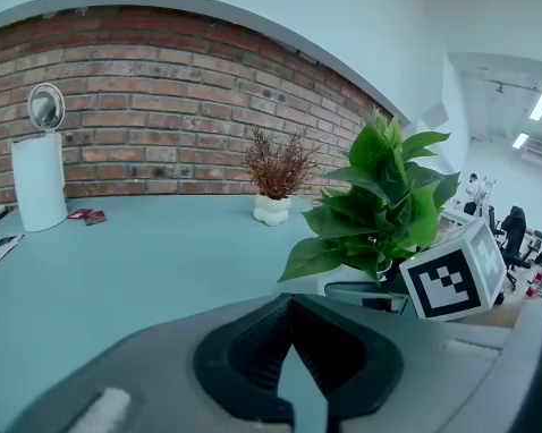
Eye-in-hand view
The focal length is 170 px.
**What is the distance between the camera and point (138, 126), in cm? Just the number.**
46

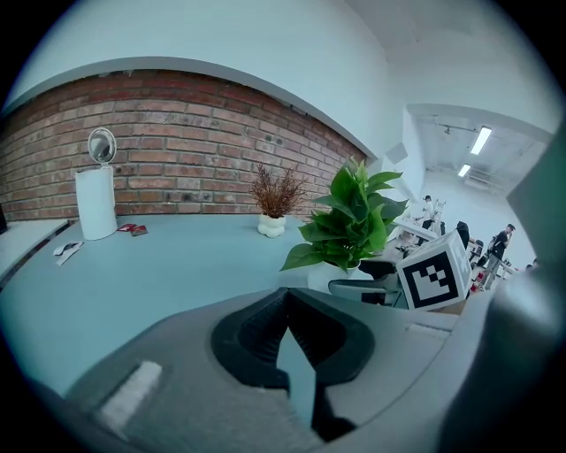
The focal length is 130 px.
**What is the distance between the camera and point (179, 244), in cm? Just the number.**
33

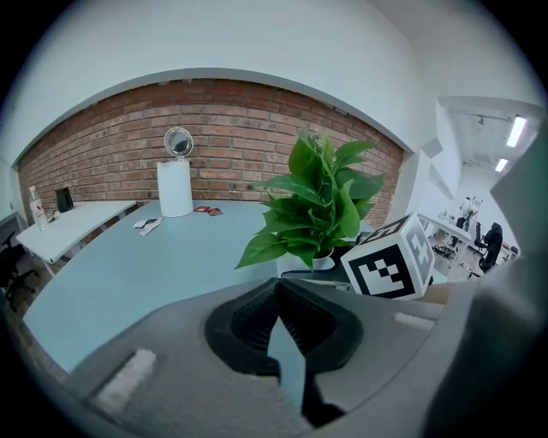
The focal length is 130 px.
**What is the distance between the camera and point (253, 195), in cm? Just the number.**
74

